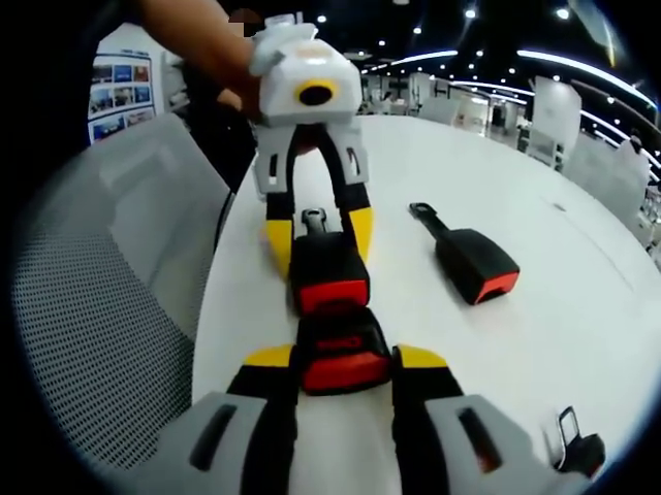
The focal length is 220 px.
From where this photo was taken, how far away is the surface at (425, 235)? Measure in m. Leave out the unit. 0.22
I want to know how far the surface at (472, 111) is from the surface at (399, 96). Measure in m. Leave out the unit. 2.12
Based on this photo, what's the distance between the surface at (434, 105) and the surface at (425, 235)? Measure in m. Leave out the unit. 1.73
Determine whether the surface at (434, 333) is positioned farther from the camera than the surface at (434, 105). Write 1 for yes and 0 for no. 0
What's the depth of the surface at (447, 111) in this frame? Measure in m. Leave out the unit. 1.20
